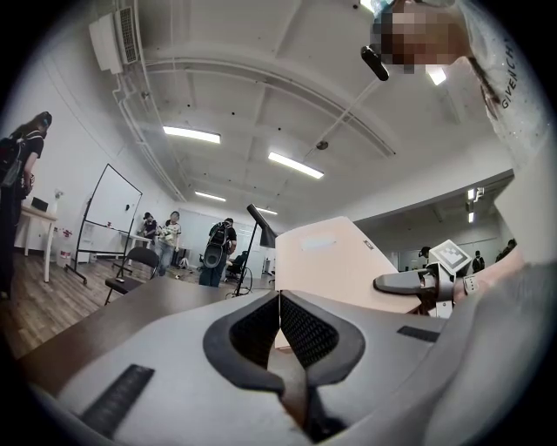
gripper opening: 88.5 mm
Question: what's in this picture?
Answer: a fisheye view from a gripper over a dark table, with a pale pinkish flat object in front of it and several people standing around a white room with a whiteboard and a folding chair.

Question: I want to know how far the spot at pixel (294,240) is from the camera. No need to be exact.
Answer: Approx. 0.4 m.

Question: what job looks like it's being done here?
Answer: it looks like someone is using grippers to handle a pale pinkish flat object at a table.

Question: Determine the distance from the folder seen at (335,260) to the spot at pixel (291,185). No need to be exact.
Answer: Approx. 4.8 m.

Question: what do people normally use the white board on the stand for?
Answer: it's normally used for writing or drawing on with markers.

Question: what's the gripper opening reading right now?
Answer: the gripper opening reads 88.5 mm.

